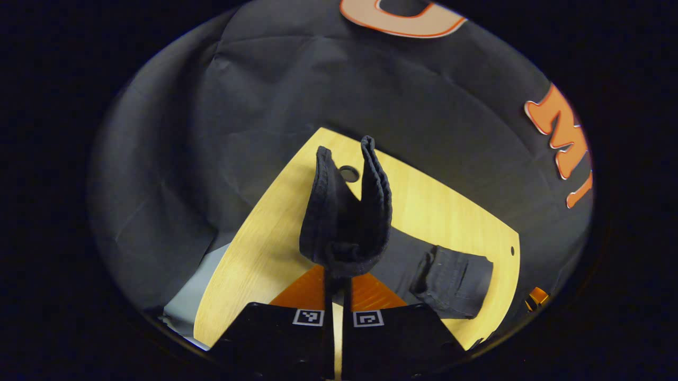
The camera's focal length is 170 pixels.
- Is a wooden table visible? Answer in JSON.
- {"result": true}
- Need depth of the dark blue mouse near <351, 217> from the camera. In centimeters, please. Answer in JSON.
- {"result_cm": null}
